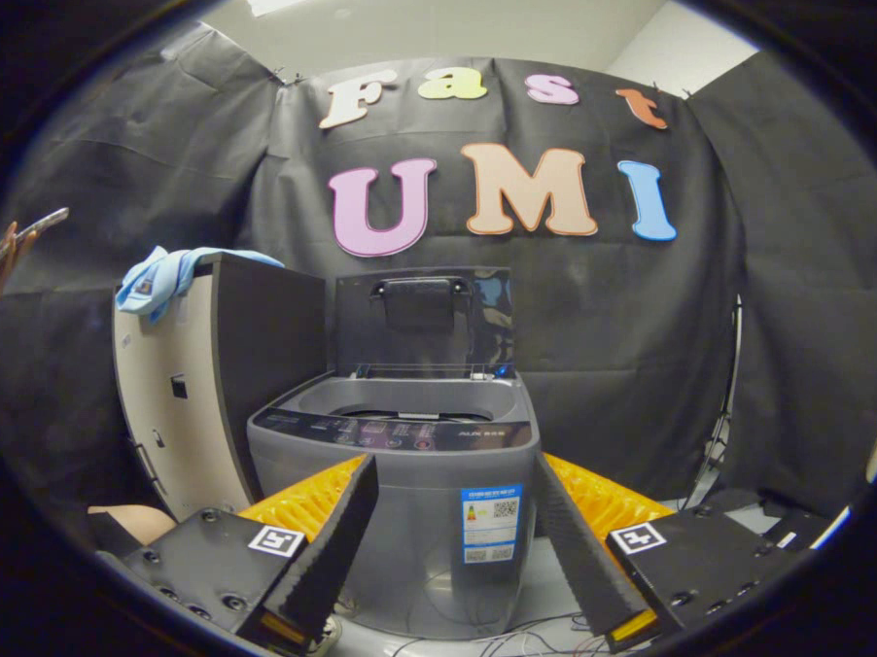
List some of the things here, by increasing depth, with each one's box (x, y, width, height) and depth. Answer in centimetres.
- gray washing machine: [247, 268, 293, 371], 51.6 cm
- beige letter M: [461, 143, 137, 93], 67.9 cm
- blue letter I: [617, 160, 60, 81], 70.0 cm
- purple letter U: [329, 158, 108, 100], 73.9 cm

